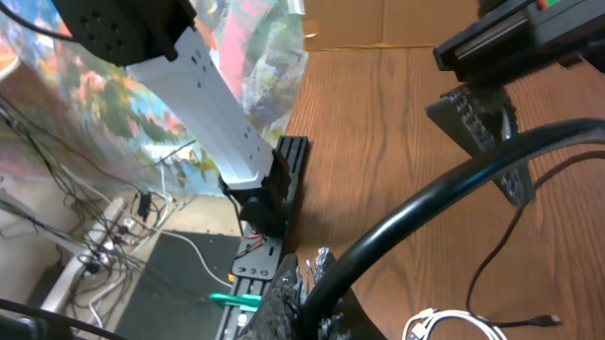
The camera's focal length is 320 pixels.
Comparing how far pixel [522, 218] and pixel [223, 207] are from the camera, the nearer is pixel [522, 218].
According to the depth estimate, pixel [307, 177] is 24.3 in from the camera.
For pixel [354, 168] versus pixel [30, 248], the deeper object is pixel [30, 248].
